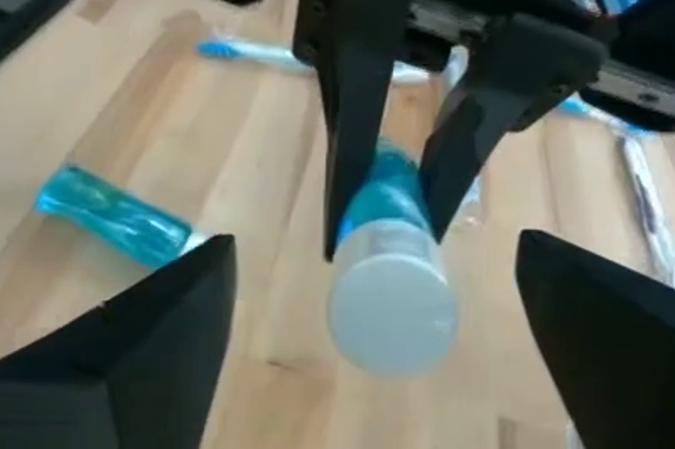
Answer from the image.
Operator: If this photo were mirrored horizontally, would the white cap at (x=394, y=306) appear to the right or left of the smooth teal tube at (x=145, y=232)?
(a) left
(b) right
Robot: a
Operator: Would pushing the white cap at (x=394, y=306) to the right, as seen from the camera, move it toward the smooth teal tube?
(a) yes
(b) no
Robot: b
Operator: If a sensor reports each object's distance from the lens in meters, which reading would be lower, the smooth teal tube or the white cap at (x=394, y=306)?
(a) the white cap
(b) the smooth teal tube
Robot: a
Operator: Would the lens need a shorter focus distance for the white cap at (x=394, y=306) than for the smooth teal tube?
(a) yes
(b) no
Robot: a
